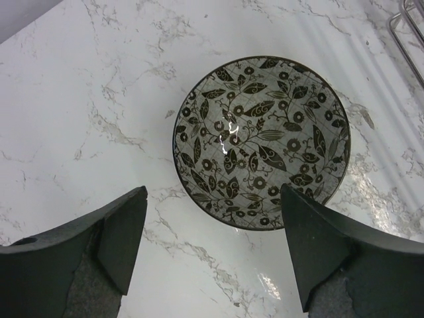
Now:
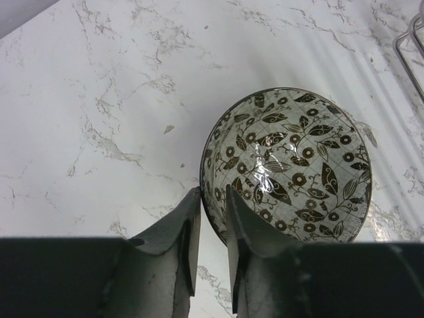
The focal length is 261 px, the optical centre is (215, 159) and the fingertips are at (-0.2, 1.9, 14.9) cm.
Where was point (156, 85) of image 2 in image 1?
[158, 72]
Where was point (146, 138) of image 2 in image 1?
[148, 122]
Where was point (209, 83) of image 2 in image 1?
[208, 69]
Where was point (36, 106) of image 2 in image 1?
[46, 94]
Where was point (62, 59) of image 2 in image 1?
[71, 49]
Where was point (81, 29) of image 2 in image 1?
[89, 21]
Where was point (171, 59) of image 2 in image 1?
[172, 47]
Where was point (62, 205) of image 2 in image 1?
[69, 188]
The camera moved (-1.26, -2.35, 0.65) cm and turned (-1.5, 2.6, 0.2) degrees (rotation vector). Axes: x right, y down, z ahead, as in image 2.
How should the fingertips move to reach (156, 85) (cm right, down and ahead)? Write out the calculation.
Same point in image 1: (158, 72)
Lens distortion: small
Corrected for the turn = (158, 72) rotated by (1.5, -2.6, -0.2) degrees = (145, 64)
Parallax in y = 64 − 85 = -21 px
Pixels from centre = 64 − 159 = -95 px
Depth = (focal length × move down − pixels from centre × move ahead) ÷ parallax = (261 × (-2.35) − (-95) × 0.65) ÷ (-21) = (-613.35 − (-61.75)) ÷ (-21) = -551.6 ÷ (-21) = 26.3 cm
Right of the camera = (x − centre x) × depth ÷ focal length = (156 − 215) × 26.3 ÷ 261 = -5.9 cm
Down from the camera = (y − centre y) × depth ÷ focal length = (85 − 159) × 26.3 ÷ 261 = -7.5 cm
From the fingertips = (right, down, depth) − fingertips = (-5.9, -7.5, 26.3) − (-0.2, 1.9, 14.9) = (-5.7, -9.4, 11.4) cm
Between the fingers? no
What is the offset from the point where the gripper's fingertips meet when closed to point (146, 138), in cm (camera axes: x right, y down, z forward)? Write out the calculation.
Same point in image 1: (148, 122)
Lens distortion: small
Corrected for the turn = (148, 122) rotated by (1.5, -2.6, -0.2) degrees = (135, 115)
Parallax in y = 115 − 138 = -23 px
Pixels from centre = 115 − 159 = -44 px
Depth = (focal length × move down − pixels from centre × move ahead) ÷ parallax = (261 × (-2.35) − (-44) × 0.65) ÷ (-23) = (-613.35 − (-28.6)) ÷ (-23) = -584.75 ÷ (-23) = 25.4 cm
Right of the camera = (x − centre x) × depth ÷ focal length = (146 − 215) × 25.4 ÷ 261 = -6.7 cm
Down from the camera = (y − centre y) × depth ÷ focal length = (138 − 159) × 25.4 ÷ 261 = -2.0 cm
From the fingertips = (right, down, depth) − fingertips = (-6.7, -2.0, 25.4) − (-0.2, 1.9, 14.9) = (-6.5, -3.9, 10.5) cm
Between the fingers? no
